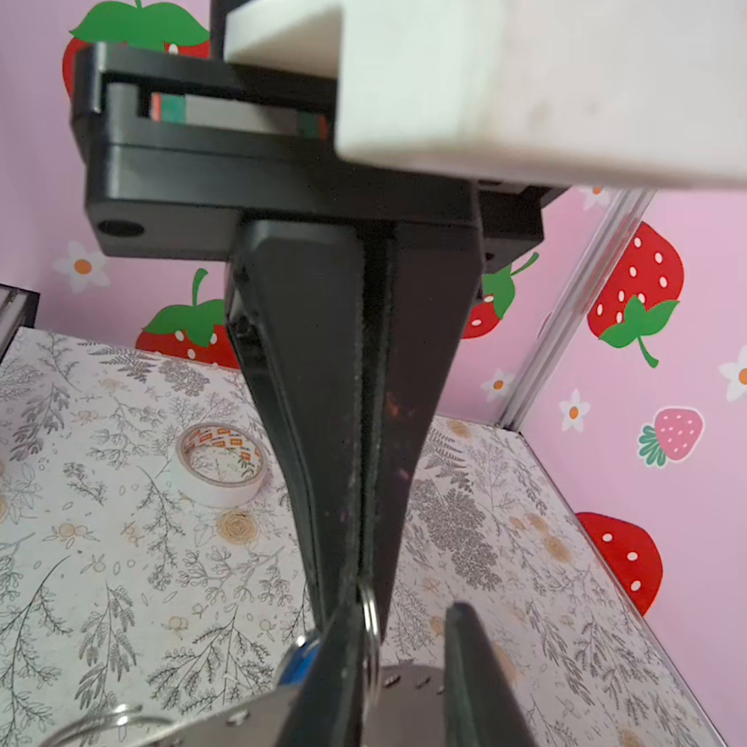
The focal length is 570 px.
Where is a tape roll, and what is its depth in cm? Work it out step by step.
Position in the image: (218, 471)
Edges: (175, 459), (266, 472)
Span in the image = √((266 − 175)² + (472 − 459)²) = 92 px
Real span ≈ 9.0 cm
Depth = focal length × real span ÷ span in the image = 570 × 9.0 ÷ 92 = 55.8 cm
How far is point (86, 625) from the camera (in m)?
0.402
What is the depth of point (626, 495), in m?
0.769
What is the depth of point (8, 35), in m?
0.579
